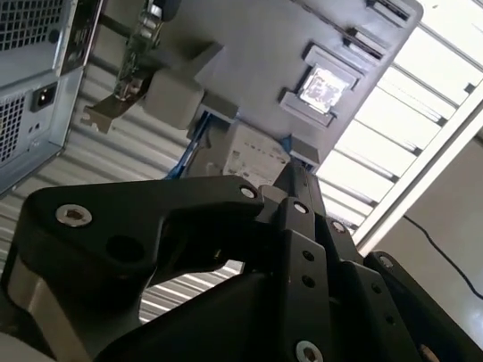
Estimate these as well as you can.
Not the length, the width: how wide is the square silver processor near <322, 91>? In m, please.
0.036 m

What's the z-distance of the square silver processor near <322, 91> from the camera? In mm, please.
331 mm

